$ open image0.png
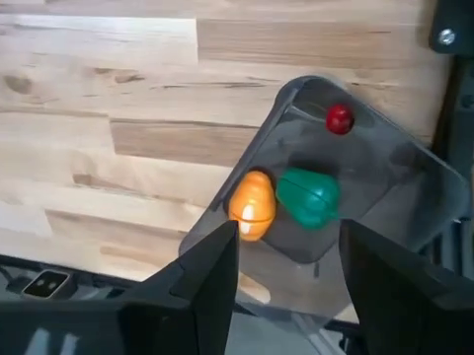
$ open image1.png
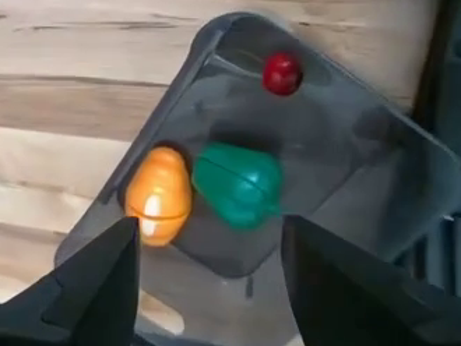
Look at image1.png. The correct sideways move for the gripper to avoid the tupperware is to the left.
